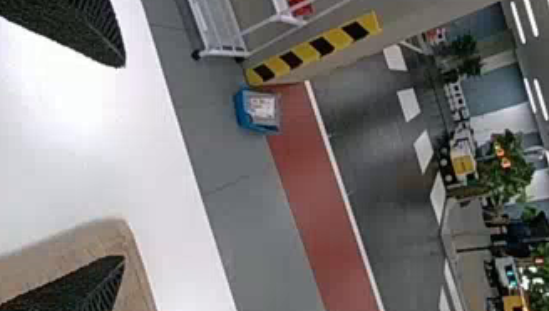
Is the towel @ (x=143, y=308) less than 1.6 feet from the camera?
Yes.
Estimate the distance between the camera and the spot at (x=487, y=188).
25.5 feet.
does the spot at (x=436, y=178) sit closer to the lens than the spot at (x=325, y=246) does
No.
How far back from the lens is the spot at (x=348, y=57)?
7.9 feet.
